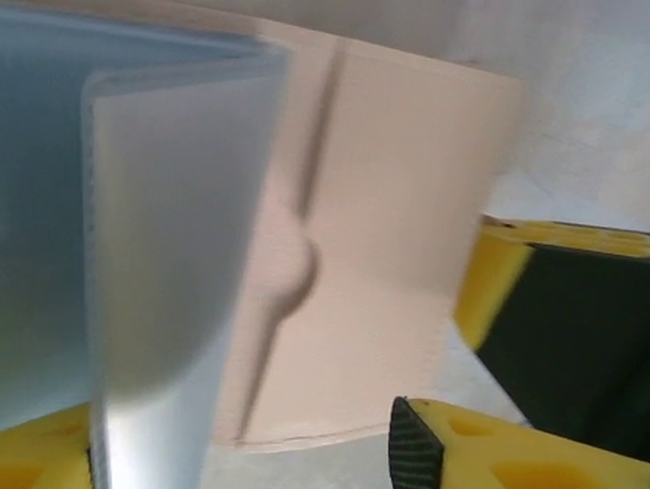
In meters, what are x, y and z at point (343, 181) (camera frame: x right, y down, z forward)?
(0.004, -0.014, 0.127)

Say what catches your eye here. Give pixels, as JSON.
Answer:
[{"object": "raised blue leaf", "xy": [170, 299]}]

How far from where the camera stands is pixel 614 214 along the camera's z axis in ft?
1.45

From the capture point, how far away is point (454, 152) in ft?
0.47

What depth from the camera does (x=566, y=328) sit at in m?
0.16

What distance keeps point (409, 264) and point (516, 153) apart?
11.7 centimetres

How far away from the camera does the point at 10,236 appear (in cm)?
7.9

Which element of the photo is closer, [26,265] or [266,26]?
[26,265]

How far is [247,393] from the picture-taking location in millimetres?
139

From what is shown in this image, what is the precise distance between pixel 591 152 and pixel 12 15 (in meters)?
0.32

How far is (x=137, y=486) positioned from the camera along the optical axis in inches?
3.29

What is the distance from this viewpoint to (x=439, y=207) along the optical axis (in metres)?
0.15

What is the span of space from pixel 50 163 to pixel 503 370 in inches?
5.25

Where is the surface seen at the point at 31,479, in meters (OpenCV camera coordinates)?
(-0.035, 0.028, 0.066)

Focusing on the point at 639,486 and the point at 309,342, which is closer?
the point at 639,486

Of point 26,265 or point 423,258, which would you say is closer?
point 26,265

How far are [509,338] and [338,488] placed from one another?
0.476ft

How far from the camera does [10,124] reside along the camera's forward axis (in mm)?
72
